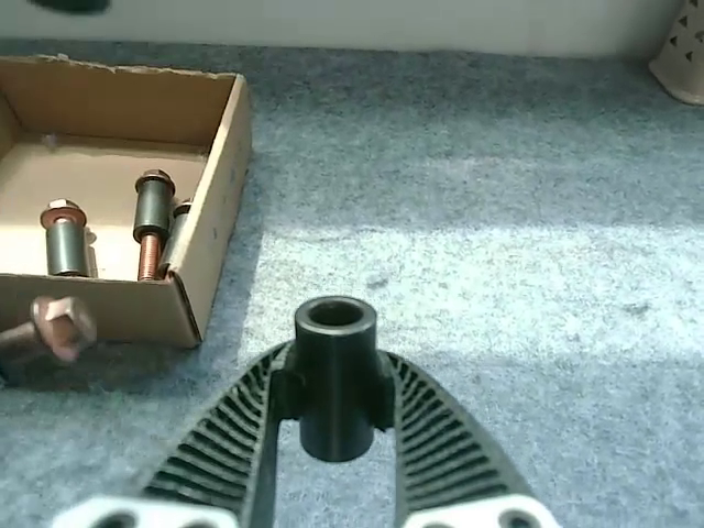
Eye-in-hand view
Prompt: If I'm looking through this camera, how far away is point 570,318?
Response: around 10.1 inches

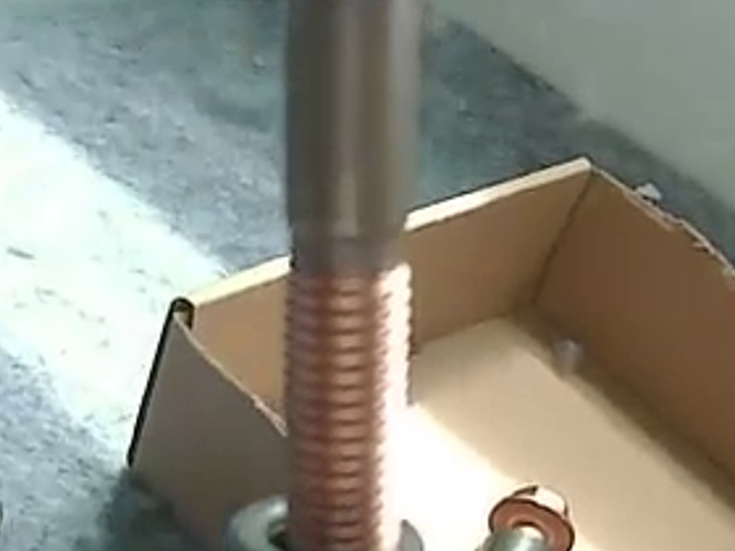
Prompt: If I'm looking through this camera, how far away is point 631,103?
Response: around 19.1 inches

